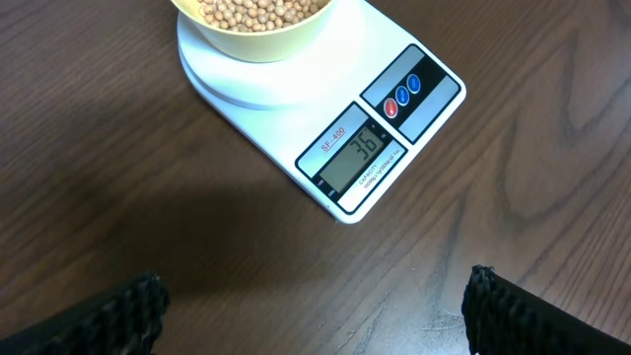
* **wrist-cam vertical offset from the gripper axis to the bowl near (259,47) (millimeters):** up by 57
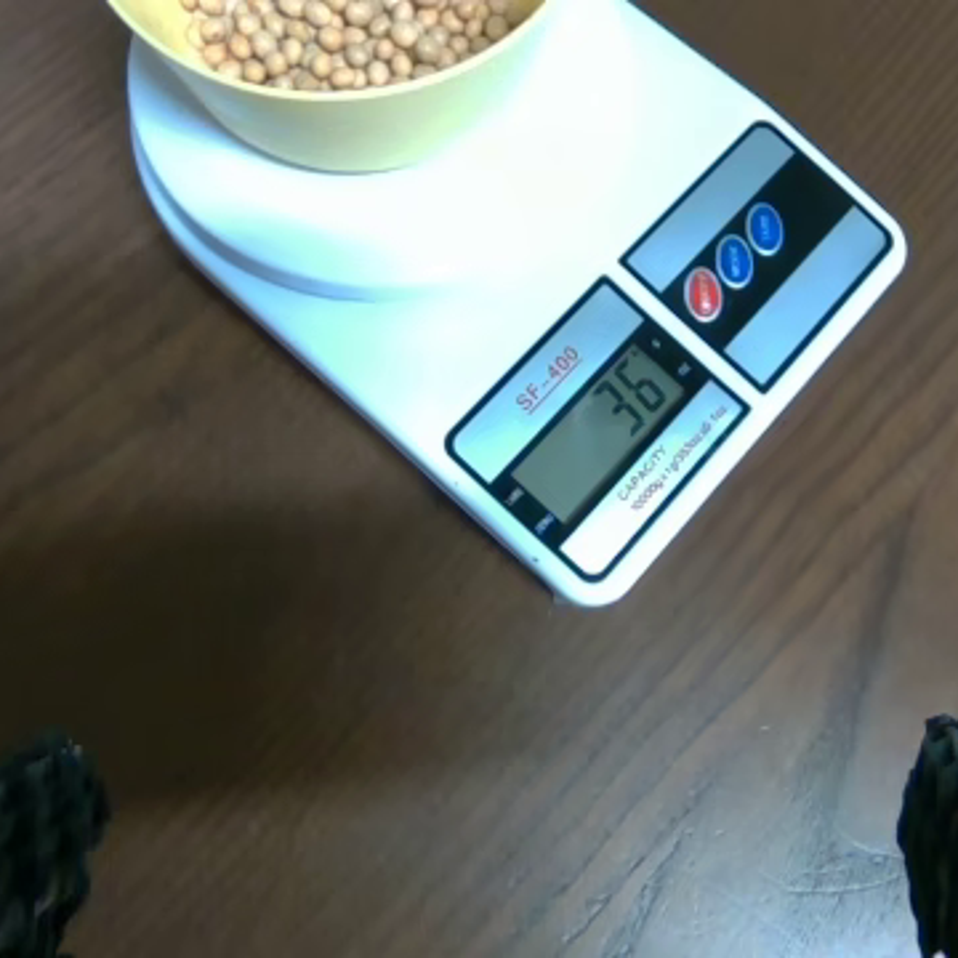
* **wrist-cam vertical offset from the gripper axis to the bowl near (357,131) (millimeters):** up by 56
